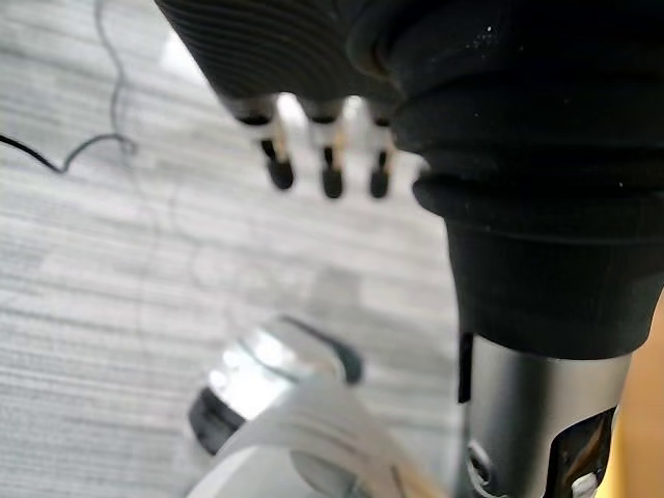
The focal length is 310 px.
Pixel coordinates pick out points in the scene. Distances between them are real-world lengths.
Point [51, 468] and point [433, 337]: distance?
About 0.617 meters.
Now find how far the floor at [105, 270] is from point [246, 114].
About 0.507 meters.
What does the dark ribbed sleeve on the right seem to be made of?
It seems to be made of rubber or a similar flexible material.
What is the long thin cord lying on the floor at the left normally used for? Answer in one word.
Connecting
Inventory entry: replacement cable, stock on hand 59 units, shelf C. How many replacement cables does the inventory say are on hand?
The inventory lists 59 units on hand.
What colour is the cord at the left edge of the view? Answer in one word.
Black
